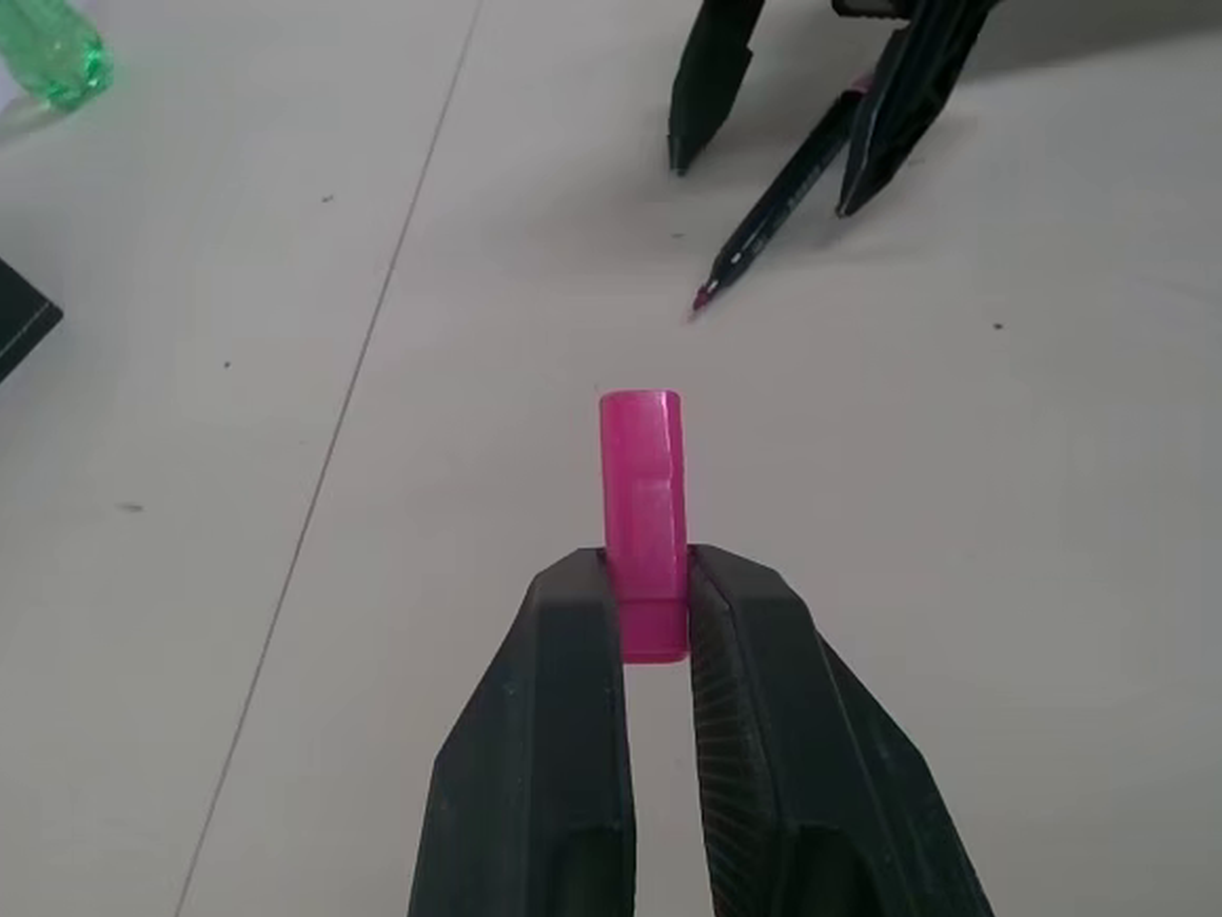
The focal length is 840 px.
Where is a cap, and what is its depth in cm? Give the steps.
Pixel: (641, 509)
Edge pixels: (639, 391), (652, 663)
Span in the image = √((652 - 639)² + (663 - 391)²) = 272 px
Actual span ≈ 3.2 cm
Depth = focal length × actual span / span in the image = 840 × 3.2 / 272 = 9.9 cm
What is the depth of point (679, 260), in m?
0.287
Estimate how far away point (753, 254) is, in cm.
26.9
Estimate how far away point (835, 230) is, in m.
0.267
